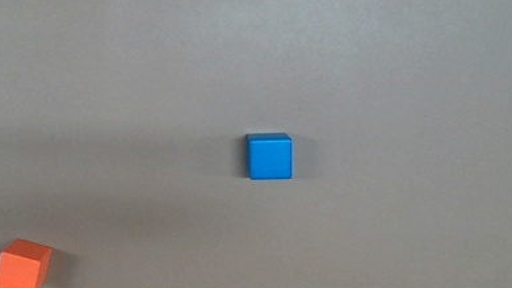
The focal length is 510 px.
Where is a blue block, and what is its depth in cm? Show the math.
Pixel: (268, 149)
Opposite edges: (247, 156), (292, 156)
Size in the image = 292 - 247 = 45 px
True size ≈ 5.2 cm
Distance = focal length × true size / size in the image = 510 × 5.2 / 45 = 58.9 cm
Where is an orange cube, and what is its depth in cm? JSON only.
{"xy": [22, 263], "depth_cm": 62.0}
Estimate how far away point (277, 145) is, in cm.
59.4
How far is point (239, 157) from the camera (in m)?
0.646
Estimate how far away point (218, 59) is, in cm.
62.5
